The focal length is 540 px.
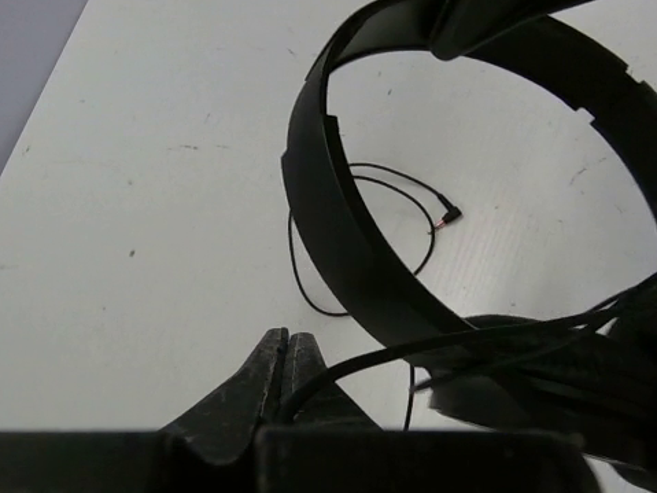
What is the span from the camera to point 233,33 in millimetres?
535

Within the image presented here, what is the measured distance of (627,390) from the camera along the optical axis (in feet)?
0.53

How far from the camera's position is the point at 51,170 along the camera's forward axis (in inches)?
21.96

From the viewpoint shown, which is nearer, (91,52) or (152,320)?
(152,320)

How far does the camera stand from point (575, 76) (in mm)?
218

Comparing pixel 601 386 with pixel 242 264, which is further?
pixel 242 264

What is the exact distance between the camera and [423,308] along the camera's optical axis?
5.47 inches

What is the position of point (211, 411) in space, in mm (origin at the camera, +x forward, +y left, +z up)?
(87, 19, -27)

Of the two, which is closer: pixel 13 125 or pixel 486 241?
pixel 486 241

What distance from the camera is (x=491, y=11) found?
7.23 inches

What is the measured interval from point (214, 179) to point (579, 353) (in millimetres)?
384

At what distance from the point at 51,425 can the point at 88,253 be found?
6.29 inches

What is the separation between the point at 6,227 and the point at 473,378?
0.56 meters

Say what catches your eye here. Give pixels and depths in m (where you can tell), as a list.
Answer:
- plug (447,214): 0.400 m
- cord (487,333)

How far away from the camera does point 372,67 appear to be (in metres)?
0.47

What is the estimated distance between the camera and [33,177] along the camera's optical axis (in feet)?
1.85

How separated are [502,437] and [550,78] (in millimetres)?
218

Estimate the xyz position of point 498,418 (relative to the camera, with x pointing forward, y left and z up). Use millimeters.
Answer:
(159, -51, -51)
